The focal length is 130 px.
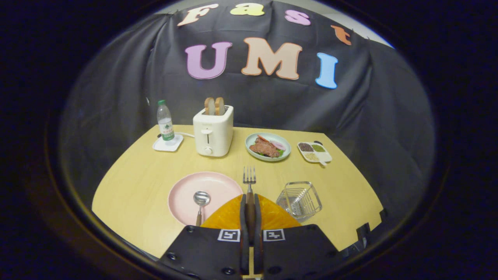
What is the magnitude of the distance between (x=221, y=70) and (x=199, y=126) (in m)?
0.485

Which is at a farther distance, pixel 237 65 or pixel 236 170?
pixel 237 65

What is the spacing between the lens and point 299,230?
0.063m

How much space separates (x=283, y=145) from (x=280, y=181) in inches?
9.84

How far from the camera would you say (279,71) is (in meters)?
0.629

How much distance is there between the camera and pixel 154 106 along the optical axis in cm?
68.2

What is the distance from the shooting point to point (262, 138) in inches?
23.46

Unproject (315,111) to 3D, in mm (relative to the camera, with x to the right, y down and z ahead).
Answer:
(438, -263, 770)

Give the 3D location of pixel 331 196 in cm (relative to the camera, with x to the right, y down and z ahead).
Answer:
(26.9, 19.8, 33.9)

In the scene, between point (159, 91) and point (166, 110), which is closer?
point (166, 110)

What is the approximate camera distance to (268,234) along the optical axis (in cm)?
6.2

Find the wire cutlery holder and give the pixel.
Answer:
(299, 199)

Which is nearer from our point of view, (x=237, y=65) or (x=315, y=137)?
(x=237, y=65)

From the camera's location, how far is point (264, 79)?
66.4cm

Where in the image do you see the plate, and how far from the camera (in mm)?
[182, 194], 296 mm

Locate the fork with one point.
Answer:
[249,181]

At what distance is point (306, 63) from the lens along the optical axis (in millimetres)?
585

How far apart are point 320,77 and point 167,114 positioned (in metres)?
0.901

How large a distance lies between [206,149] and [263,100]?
1.670 feet

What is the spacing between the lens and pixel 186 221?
0.226 metres
